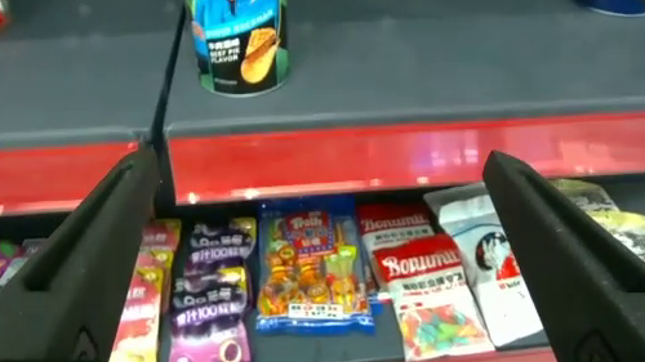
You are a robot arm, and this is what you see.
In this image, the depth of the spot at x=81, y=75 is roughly 29.7 centimetres.
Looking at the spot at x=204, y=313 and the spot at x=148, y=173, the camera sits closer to the spot at x=148, y=173.
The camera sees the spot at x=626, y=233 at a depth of 71.3 centimetres.
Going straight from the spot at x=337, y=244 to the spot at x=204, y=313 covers 21.9 centimetres.
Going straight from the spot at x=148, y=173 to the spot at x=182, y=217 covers 61.3 centimetres.
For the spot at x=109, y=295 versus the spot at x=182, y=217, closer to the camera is the spot at x=109, y=295.
